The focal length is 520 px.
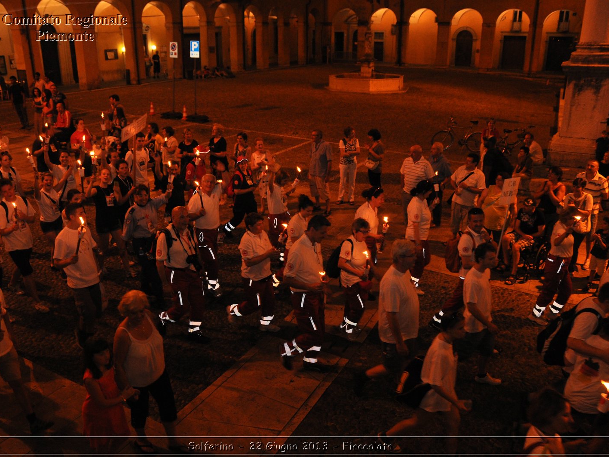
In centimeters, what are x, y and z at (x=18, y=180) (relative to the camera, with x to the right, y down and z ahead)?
(-498, -83, 897)

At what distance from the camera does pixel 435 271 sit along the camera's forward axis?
9085mm

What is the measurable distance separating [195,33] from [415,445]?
4133 centimetres

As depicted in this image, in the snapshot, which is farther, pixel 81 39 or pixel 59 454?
pixel 81 39

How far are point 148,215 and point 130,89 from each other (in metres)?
25.9

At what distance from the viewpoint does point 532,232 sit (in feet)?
28.5

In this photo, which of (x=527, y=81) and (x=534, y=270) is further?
(x=527, y=81)

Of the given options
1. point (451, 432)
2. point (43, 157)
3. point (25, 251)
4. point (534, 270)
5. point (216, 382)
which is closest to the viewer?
point (451, 432)

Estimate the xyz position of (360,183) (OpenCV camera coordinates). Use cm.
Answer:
(149, -120, 1392)

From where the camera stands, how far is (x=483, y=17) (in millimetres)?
40748

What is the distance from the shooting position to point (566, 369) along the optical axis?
17.1 ft

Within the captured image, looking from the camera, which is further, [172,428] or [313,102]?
[313,102]

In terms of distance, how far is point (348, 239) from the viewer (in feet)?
21.4

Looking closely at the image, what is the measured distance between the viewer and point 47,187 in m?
7.90

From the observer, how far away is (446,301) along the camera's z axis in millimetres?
7713

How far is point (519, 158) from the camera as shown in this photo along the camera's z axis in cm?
1160

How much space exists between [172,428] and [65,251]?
8.21 ft

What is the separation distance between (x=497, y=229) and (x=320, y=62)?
43540mm

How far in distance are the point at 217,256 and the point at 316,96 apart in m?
20.7

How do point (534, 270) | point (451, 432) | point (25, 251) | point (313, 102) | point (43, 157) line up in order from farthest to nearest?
point (313, 102)
point (43, 157)
point (534, 270)
point (25, 251)
point (451, 432)

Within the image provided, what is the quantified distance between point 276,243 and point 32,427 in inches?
184

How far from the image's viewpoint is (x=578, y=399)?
478 cm

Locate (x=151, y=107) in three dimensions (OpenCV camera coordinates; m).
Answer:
(-4.54, -3.61, 15.45)
